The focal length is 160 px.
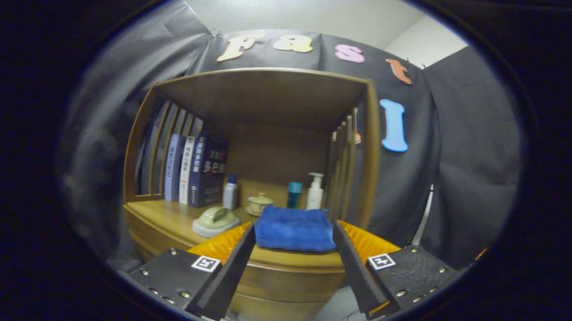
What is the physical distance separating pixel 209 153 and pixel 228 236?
0.447 metres

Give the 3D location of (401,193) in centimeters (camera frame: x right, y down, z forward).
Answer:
(59.3, 19.4, 62.8)

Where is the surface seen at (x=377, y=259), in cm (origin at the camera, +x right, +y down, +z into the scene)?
(5.2, 6.6, 6.0)

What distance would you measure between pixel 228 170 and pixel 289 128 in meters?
0.323

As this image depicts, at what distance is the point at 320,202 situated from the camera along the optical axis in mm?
502

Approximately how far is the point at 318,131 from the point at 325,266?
53.9cm

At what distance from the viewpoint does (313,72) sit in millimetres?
262

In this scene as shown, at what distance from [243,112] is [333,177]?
395mm

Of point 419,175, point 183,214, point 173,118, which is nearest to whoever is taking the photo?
point 183,214

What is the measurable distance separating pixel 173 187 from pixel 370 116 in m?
0.605

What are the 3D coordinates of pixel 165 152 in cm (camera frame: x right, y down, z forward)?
(-41.5, -3.6, 41.6)

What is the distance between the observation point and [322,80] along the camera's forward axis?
279 mm

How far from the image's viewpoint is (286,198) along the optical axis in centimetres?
58.7

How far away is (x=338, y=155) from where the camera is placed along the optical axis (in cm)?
44.3

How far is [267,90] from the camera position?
0.355 m

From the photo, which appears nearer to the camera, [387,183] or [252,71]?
[252,71]

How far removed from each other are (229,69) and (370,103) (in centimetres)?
31.0

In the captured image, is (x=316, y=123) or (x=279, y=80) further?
(x=316, y=123)

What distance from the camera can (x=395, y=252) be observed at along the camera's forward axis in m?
0.062

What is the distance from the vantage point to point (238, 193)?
1.977ft

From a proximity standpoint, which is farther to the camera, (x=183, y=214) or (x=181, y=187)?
(x=181, y=187)

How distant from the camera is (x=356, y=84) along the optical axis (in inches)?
10.48

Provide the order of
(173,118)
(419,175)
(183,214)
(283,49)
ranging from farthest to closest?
(283,49), (419,175), (173,118), (183,214)
